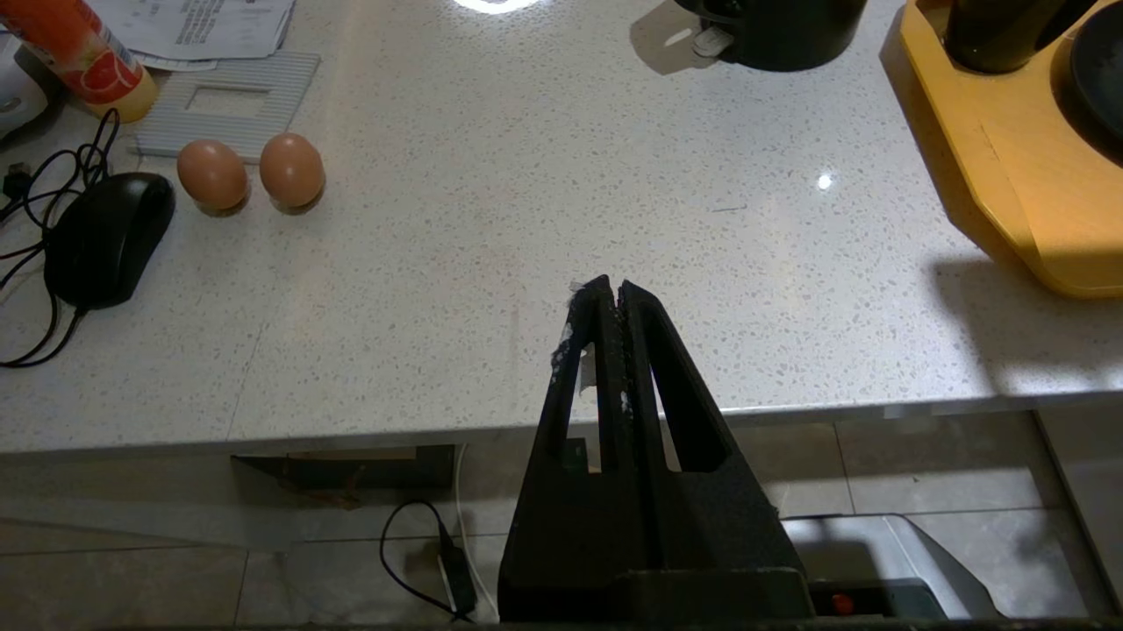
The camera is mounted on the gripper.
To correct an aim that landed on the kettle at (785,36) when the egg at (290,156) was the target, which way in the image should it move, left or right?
left
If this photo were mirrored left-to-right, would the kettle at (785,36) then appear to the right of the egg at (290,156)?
no
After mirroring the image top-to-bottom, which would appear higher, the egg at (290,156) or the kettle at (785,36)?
the egg
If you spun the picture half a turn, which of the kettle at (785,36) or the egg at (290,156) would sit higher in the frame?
the egg
